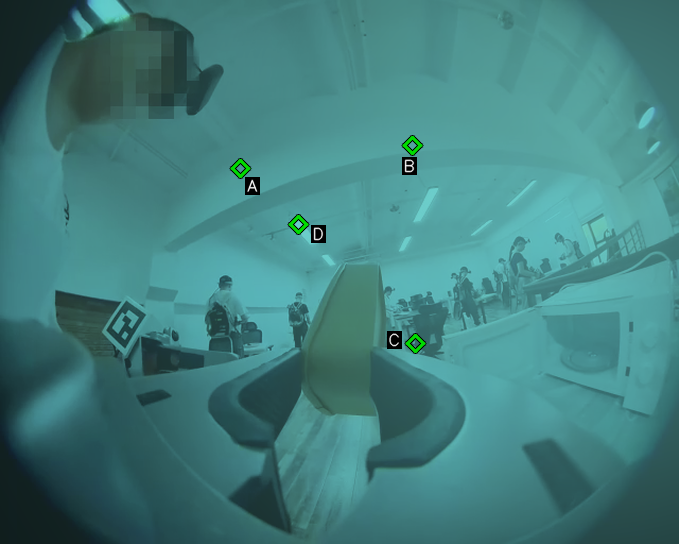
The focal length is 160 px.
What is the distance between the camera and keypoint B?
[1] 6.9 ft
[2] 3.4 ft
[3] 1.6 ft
2
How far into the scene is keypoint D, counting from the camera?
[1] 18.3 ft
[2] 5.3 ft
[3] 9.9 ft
3
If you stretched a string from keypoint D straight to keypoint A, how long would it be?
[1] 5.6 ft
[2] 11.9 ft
1
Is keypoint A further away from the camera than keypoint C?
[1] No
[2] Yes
1
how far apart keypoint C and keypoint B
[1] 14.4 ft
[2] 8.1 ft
2
